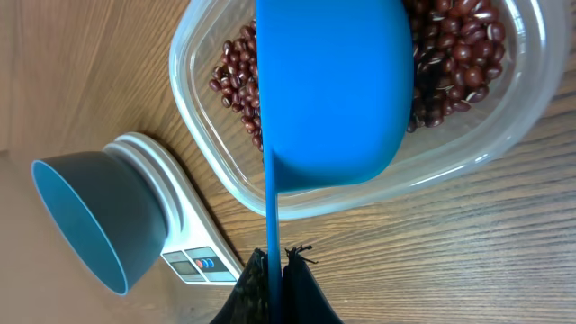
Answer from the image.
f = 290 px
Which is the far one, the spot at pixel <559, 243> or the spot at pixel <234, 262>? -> The spot at pixel <234, 262> is deeper.
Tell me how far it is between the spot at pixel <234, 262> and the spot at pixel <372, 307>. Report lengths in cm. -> ~15.6 centimetres
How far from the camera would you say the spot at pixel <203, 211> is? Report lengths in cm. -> I'd say 32.4 centimetres.
